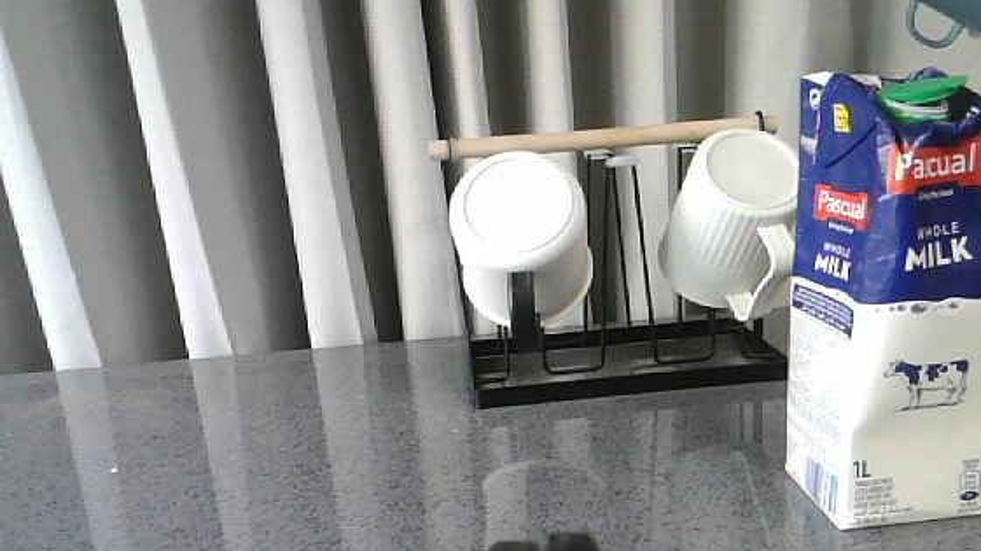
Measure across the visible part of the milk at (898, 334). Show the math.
Real size ≈ 19.3 cm
Opposite edges: (891, 524), (908, 80)
Size in pixels = √((908 − 891)² + (524 − 80)²) = 444 px
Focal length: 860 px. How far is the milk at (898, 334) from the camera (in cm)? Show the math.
Depth = focal length × real size / size in pixels = 860 × 19.3 / 444 = 37.4 cm
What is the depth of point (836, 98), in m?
0.374
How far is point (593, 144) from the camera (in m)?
0.595
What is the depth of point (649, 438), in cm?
51.2
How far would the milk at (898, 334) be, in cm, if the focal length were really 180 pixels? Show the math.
Depth = focal length × real size / size in pixels = 180 × 19.3 / 444 = 7.8 cm
